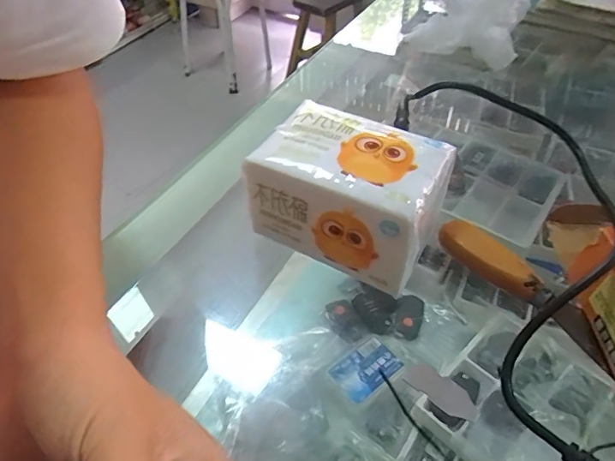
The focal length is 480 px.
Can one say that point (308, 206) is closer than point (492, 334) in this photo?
Yes

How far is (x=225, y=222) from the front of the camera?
0.764 meters

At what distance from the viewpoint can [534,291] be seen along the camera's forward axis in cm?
30.3

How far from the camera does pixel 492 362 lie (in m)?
0.541

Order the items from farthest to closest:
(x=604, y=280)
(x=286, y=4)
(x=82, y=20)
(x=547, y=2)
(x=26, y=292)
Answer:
1. (x=286, y=4)
2. (x=547, y=2)
3. (x=604, y=280)
4. (x=82, y=20)
5. (x=26, y=292)

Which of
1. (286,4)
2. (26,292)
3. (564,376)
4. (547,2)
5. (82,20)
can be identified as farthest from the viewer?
(286,4)

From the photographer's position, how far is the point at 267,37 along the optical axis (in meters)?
2.172

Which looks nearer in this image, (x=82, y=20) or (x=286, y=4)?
(x=82, y=20)

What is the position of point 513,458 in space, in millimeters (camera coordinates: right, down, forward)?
(200, 222, 464)

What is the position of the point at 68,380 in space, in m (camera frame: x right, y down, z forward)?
(-0.080, 0.050, 0.161)

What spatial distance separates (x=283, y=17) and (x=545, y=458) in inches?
81.76

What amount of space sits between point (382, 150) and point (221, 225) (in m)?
0.502

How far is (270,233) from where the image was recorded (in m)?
0.334

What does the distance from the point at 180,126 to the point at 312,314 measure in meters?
1.792

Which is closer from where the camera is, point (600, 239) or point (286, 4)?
point (600, 239)

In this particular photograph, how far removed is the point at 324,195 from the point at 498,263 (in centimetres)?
12.5

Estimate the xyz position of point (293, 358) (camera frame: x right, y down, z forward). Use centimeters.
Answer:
(-1.8, 16.2, 60.4)

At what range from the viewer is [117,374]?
0.575 feet

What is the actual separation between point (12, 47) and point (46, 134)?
0.046m

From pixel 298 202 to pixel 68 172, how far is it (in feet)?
0.426

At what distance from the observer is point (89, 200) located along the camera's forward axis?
246 millimetres

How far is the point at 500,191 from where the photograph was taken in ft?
2.168

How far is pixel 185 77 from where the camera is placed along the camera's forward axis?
2211 mm
